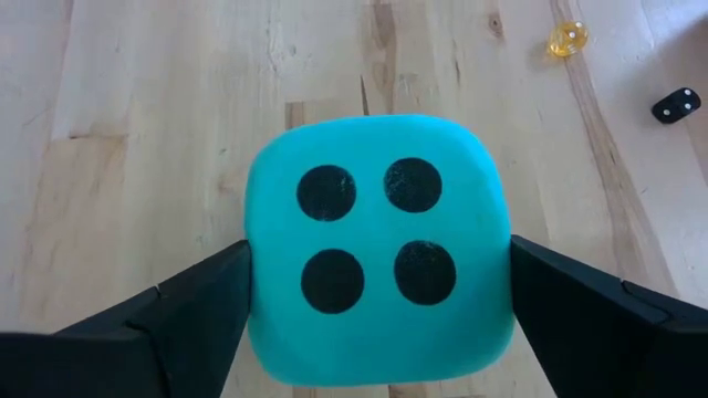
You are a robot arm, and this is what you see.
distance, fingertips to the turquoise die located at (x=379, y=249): 1.0 cm
